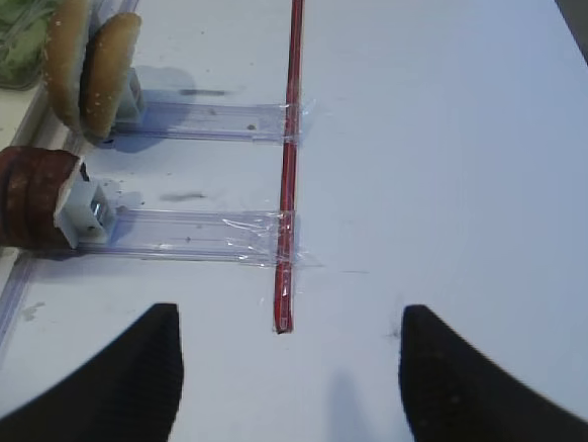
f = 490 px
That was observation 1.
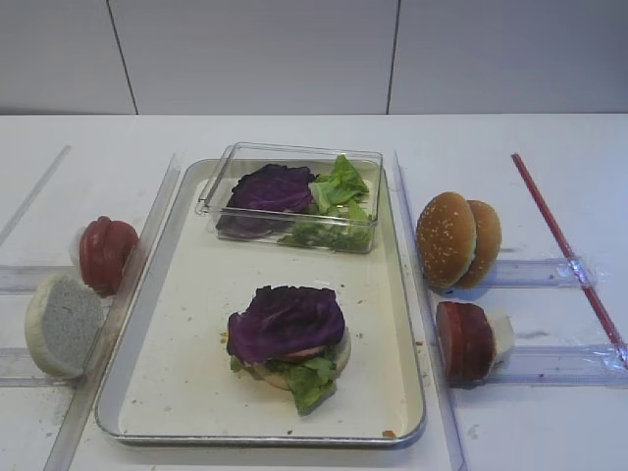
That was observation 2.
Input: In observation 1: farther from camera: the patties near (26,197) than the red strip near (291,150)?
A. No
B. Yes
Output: A
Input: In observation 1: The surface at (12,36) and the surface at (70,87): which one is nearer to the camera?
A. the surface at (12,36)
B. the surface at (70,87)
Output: B
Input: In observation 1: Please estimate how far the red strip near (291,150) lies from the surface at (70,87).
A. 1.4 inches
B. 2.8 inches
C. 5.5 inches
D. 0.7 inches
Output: C
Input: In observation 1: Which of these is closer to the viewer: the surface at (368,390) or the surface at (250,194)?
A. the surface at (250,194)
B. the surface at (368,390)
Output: B
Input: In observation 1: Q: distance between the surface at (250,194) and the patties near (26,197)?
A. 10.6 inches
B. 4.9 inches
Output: B
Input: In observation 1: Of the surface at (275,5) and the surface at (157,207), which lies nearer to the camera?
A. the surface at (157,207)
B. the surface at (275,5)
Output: A
